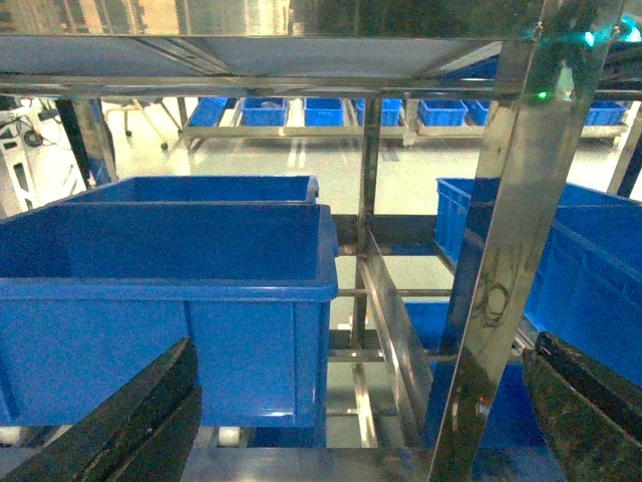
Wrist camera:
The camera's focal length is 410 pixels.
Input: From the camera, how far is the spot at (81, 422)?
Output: 74 millimetres
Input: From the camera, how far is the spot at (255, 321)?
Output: 383 millimetres
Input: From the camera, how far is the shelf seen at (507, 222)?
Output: 239 millimetres
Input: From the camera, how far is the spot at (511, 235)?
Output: 243 millimetres
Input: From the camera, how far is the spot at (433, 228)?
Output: 1062 millimetres
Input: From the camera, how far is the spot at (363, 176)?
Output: 979 millimetres
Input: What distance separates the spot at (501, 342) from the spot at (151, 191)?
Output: 956 millimetres
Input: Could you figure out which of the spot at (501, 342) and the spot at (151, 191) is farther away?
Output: The spot at (151, 191)
